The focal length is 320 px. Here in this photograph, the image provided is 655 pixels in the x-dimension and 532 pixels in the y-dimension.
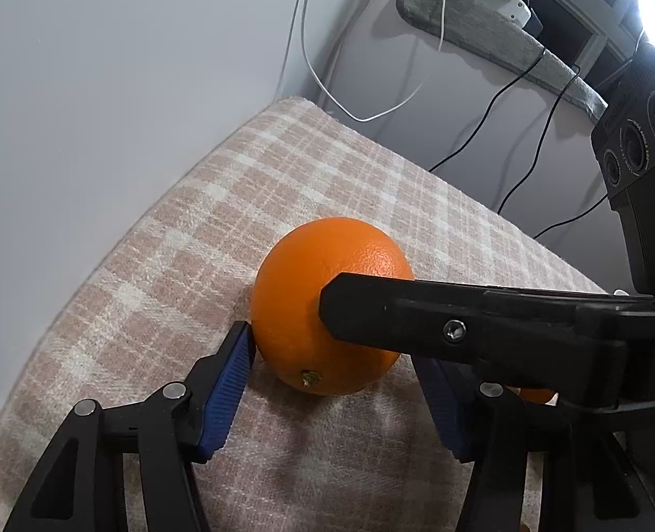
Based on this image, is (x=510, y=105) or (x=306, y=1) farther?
(x=510, y=105)

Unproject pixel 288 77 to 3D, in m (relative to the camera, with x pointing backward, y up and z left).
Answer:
(-0.269, 0.179, 0.039)

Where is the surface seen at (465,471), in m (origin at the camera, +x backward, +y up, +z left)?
(-0.126, -0.103, -0.067)

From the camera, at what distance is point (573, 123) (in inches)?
13.68

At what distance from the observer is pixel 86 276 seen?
0.112 metres

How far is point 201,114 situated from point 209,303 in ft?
0.332

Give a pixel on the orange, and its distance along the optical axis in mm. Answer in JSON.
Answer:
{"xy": [294, 297], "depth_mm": 104}

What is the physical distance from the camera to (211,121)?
169mm

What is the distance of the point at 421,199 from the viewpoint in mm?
259

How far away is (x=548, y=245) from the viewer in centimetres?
51.0

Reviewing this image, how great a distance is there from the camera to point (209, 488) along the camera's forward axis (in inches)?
3.55

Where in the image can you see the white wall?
(77, 52)

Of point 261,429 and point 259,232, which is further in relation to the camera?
point 259,232

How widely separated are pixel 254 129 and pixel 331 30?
0.677 feet

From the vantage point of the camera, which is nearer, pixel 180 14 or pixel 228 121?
pixel 180 14

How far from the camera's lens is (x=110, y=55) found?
67 mm

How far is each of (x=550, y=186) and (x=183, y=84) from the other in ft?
1.772

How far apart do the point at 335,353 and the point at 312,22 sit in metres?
0.284

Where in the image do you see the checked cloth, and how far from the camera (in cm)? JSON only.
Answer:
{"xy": [140, 273], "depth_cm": 13.0}

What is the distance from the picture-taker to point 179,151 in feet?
0.494
